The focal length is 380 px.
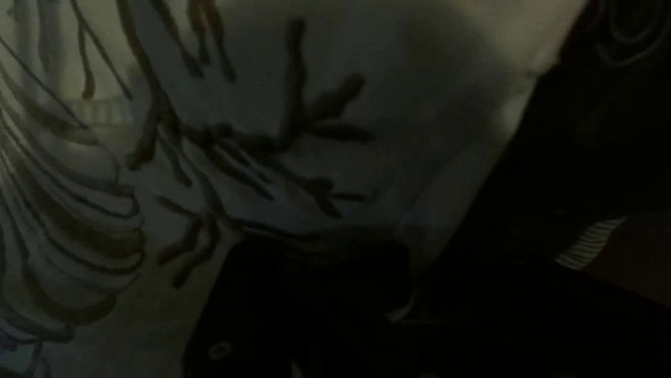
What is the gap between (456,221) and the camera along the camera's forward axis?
0.114m

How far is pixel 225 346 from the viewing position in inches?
3.40
